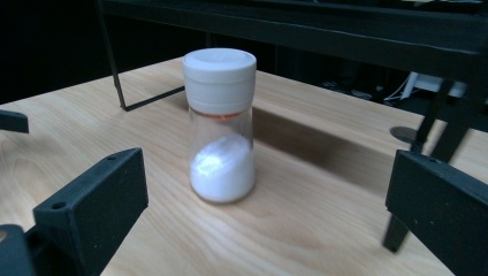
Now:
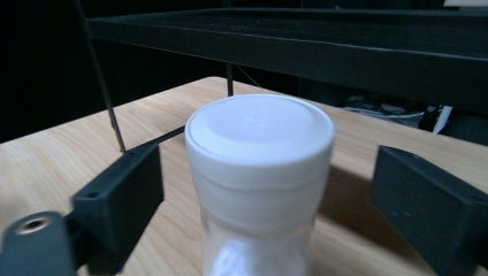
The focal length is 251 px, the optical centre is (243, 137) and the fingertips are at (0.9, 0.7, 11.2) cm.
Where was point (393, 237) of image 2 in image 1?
[315, 156]
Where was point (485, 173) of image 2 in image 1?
[386, 122]
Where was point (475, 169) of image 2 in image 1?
[382, 120]
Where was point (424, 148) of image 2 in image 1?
[353, 109]
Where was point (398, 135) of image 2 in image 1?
[338, 100]
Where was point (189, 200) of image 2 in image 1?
[177, 137]
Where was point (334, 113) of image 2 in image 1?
[293, 84]
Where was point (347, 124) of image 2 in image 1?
[300, 92]
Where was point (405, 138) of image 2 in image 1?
[342, 102]
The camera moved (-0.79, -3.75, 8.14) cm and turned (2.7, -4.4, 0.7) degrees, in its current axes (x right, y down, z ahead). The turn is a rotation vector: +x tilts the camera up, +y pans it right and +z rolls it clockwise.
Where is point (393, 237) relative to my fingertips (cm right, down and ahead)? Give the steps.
Match in image 1: (315, 156)
Lens distortion: small
With the camera's turn undone = (315, 156) rotated by (-2.7, 4.4, -0.7) degrees = (337, 168)
Parallax in y = 168 − 237 = -69 px
Pixels from centre = 168 − 137 = 31 px
Depth = (focal length × move down − pixels from centre × move ahead) ÷ parallax = (251 × (-3.75) − 31 × 8.14) ÷ (-69) = (-941.25 − 252.34) ÷ (-69) = -1193.59 ÷ (-69) = 17.3 cm
Right of the camera = (x − centre x) × depth ÷ focal length = (393 − 243) × 17.3 ÷ 251 = 10.3 cm
Down from the camera = (y − centre y) × depth ÷ focal length = (237 − 137) × 17.3 ÷ 251 = 6.9 cm
From the fingertips = (right, down, depth) − fingertips = (10.3, 6.9, 17.3) − (0.9, 0.7, 11.2) = (9.4, 6.2, 6.1) cm
Between the fingers? no
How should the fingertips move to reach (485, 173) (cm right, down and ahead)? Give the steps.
Match in image 1: (386, 122)
Lens distortion: small
With the camera's turn undone = (386, 122) rotated by (-2.7, 4.4, -0.7) degrees = (412, 131)
Parallax in x = 412 − 485 = -73 px
Pixels from centre = 412 − 243 = 169 px
Depth = (focal length × move right − pixels from centre × move ahead) ÷ parallax = (251 × (-0.79) − 169 × 8.14) ÷ (-73) = (-198.29 − 1375.66) ÷ (-73) = -1573.95 ÷ (-73) = 21.6 cm
Right of the camera ≈ 21.0 cm
Down from the camera ≈ 3.1 cm
From the fingertips = (right, down, depth) − fingertips = (21.0, 3.1, 21.6) − (0.9, 0.7, 11.2) = (20.1, 2.4, 10.4) cm
Between the fingers? no
